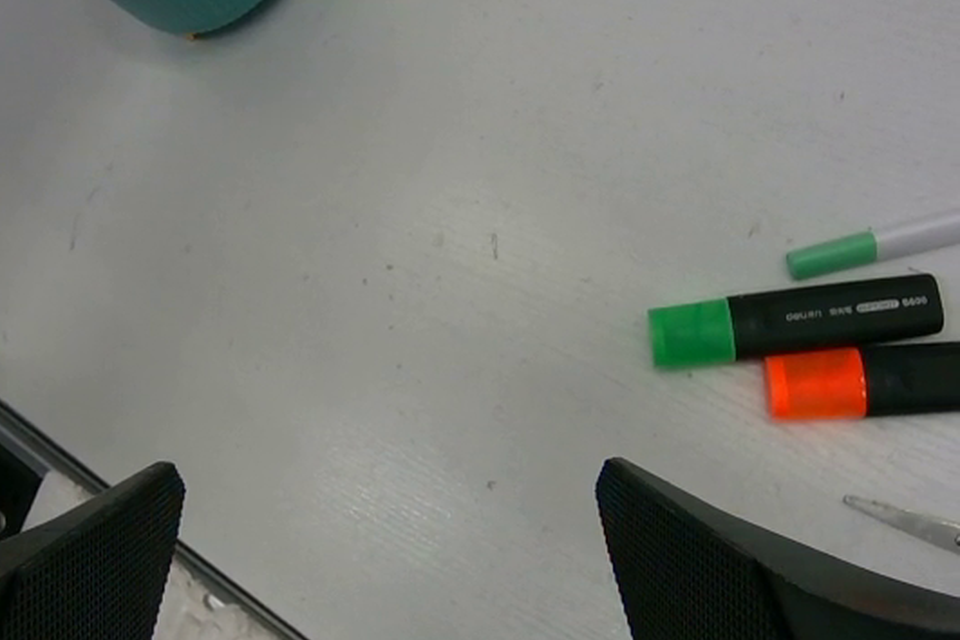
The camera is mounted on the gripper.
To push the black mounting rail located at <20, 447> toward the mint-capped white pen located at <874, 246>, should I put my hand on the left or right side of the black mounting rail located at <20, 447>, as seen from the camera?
left
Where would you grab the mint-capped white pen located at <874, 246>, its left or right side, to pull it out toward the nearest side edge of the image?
right
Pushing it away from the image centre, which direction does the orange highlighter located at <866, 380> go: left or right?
right
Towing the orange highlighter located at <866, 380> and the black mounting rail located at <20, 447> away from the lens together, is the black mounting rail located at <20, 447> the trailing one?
no
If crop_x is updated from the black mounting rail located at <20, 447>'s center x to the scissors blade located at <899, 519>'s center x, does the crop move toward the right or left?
right
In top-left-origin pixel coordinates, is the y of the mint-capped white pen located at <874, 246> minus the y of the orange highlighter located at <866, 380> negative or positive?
negative
